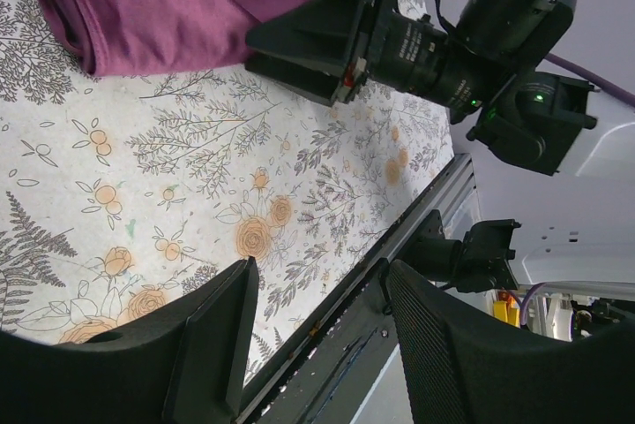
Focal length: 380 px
The axial distance from the jaws to the cloth @ (128,37) is 0.153 m.
The left/right displacement of the cloth @ (128,37) relative to the tool tip is 0.121 m left.
